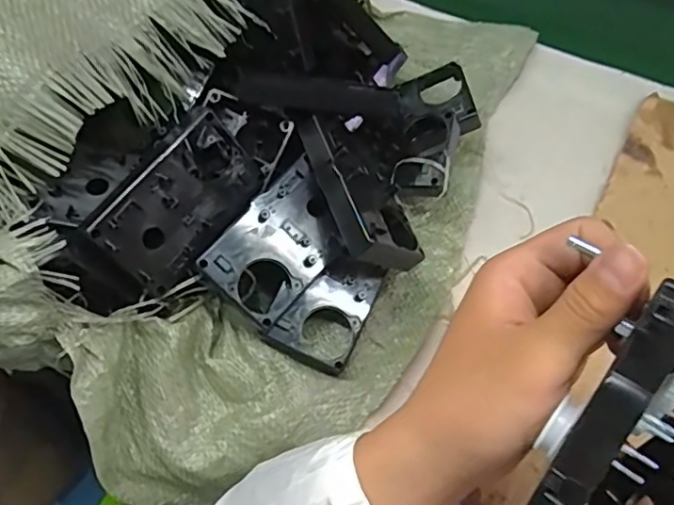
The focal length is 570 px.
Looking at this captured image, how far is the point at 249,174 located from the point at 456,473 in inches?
8.35

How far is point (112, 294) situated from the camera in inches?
13.27

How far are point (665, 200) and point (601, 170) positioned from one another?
52mm

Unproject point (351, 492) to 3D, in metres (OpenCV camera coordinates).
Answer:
(0.007, 0.108, 0.259)

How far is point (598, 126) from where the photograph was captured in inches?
18.94

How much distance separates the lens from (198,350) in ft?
1.196

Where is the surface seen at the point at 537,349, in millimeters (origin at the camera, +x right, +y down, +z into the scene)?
(77, 37, 219)

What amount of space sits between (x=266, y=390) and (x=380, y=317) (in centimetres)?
9.2

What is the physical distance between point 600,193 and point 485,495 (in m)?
0.251

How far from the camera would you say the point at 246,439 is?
346 millimetres

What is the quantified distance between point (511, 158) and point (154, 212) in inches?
11.45

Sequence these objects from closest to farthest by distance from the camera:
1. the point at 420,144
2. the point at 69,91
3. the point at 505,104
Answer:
the point at 69,91 → the point at 420,144 → the point at 505,104

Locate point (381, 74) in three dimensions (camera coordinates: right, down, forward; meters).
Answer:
(0.035, -0.140, 0.452)

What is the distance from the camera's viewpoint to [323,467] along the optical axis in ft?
0.888

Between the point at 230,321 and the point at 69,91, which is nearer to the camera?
the point at 69,91

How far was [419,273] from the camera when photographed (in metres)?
0.409

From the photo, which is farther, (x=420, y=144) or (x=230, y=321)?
(x=420, y=144)

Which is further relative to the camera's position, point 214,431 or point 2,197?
point 214,431

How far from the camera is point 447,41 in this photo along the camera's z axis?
0.527m

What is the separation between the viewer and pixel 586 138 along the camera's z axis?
0.476 meters

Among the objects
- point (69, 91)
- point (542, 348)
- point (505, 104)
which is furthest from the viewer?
point (505, 104)

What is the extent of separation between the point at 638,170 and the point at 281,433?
0.346 m

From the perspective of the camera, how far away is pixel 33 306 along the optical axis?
30.8 cm
